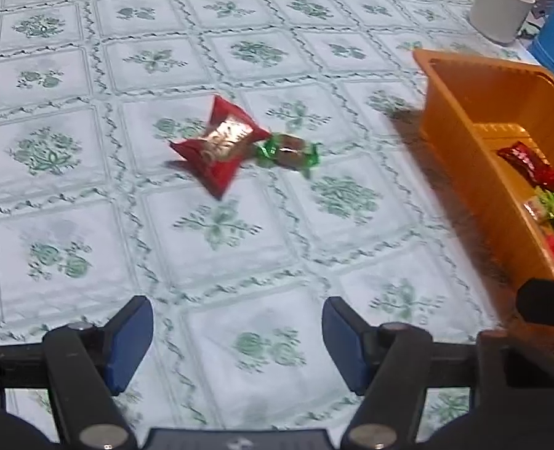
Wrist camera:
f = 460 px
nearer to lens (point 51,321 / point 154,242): point 51,321
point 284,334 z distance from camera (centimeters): 25.7
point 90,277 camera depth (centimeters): 24.7
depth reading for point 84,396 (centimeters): 6.9
